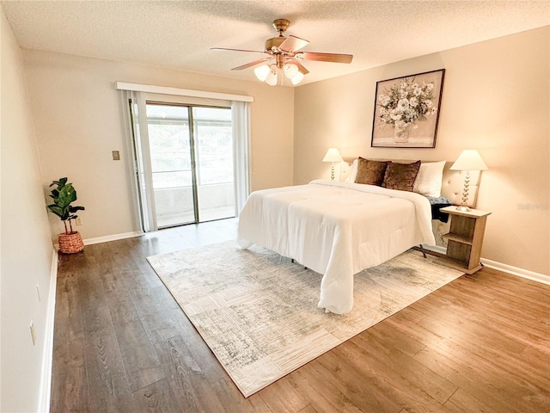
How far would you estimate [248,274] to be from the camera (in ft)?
9.52

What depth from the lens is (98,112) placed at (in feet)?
11.9

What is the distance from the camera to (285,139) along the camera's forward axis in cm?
554

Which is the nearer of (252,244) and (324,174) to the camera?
(252,244)

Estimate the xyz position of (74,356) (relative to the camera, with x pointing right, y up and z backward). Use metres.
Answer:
(-1.30, -0.97, -1.80)

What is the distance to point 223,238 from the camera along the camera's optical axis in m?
4.01

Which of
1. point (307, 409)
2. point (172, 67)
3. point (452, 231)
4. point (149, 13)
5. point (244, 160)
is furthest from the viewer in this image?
point (244, 160)

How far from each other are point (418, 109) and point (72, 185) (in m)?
4.55

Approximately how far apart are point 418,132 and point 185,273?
3.31 m

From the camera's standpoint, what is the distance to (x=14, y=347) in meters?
1.18

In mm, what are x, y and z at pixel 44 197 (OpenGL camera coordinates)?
(-2761, 108, -3324)

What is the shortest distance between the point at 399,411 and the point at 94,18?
11.8 ft

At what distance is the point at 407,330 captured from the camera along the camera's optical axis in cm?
205

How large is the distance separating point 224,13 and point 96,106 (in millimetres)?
2330

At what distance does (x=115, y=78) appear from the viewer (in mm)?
3678

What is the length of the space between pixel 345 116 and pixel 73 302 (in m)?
4.24

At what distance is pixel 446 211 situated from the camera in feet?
9.89

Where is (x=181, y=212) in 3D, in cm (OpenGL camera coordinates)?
(-161, -10, -479)

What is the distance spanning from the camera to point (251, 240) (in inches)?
133

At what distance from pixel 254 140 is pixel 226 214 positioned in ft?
4.84

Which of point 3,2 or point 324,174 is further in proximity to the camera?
point 324,174

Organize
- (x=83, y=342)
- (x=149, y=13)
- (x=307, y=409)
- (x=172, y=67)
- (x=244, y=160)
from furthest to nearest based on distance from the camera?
(x=244, y=160) > (x=172, y=67) > (x=149, y=13) > (x=83, y=342) > (x=307, y=409)

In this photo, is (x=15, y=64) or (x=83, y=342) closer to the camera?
(x=83, y=342)
